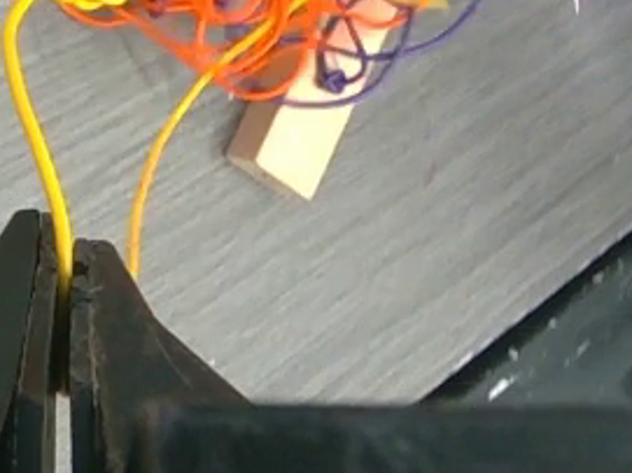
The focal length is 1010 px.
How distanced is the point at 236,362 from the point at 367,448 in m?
0.271

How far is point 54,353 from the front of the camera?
0.314 ft

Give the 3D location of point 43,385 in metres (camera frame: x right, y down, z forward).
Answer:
(-0.023, 0.013, 0.085)

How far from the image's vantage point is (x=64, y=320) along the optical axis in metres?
0.103

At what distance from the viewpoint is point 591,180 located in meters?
0.406

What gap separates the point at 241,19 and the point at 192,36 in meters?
0.014

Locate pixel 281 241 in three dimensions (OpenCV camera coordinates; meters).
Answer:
(-0.011, 0.001, 0.308)

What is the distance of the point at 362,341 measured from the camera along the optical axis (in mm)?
338

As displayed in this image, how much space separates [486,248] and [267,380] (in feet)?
0.332

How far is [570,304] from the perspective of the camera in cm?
40.8

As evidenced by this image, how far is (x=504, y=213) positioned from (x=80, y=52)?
0.179m

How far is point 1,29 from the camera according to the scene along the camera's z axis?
0.235 metres

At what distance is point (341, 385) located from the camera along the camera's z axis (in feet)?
1.098

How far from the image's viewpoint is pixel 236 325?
0.988 ft

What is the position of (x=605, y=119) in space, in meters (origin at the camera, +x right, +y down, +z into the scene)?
(0.105, -0.045, 0.406)

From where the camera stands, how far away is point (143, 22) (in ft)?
0.852
